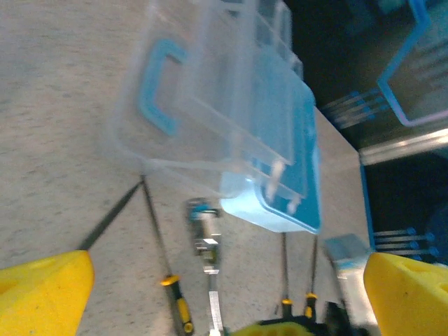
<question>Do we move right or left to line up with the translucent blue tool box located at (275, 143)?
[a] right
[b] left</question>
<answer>[a] right</answer>
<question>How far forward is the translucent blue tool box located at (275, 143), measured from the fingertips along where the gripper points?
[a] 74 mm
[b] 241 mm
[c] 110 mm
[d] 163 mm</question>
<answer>[d] 163 mm</answer>
